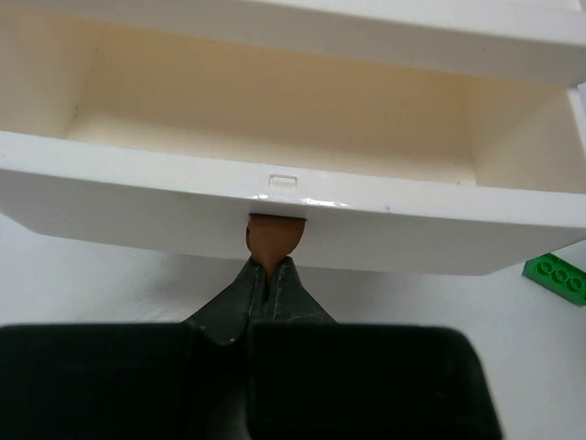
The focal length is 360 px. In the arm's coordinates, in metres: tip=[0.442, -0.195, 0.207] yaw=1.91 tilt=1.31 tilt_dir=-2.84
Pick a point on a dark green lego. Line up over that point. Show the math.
Dark green lego: pixel (546, 269)
Going straight down, the gripper lands at: (273, 263)
Gap right in the picture ~ 0.292 m
Gap up in the picture ~ 0.060 m
Picture right, in the arm's axes = (cos(yaw), sin(yaw)) = (cos(1.91), sin(1.91)) = (-0.333, 0.943)
Picture up, in the arm's axes = (-sin(yaw), cos(yaw)) = (-0.943, -0.333)
Move = gap right * picture right + gap up * picture up = 0.292 * (-0.333, 0.943) + 0.060 * (-0.943, -0.333) = (-0.154, 0.255) m
Target = tip + move = (0.442, -0.195) + (-0.154, 0.255) = (0.288, 0.060) m
Length of the move = sqrt((-0.154)**2 + 0.255**2) = 0.298 m
Lined up to begin with (within 0.02 m)? 0.298 >= 0.02, so no
